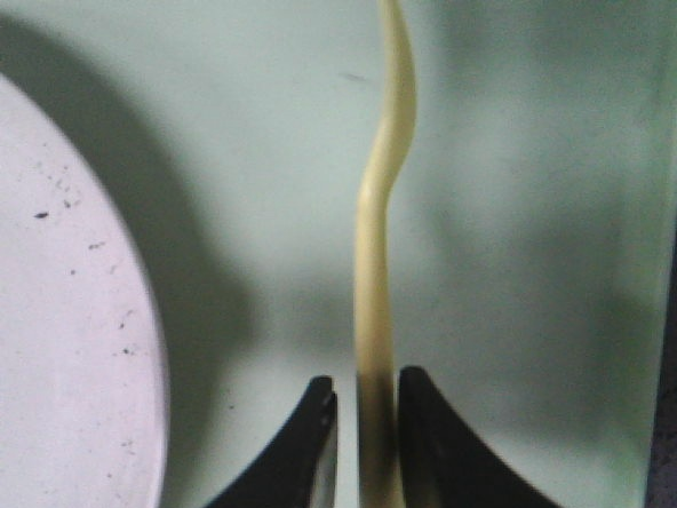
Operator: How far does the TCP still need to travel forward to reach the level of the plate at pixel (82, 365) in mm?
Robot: About 40 millimeters.
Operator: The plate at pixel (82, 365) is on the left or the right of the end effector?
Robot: Left.
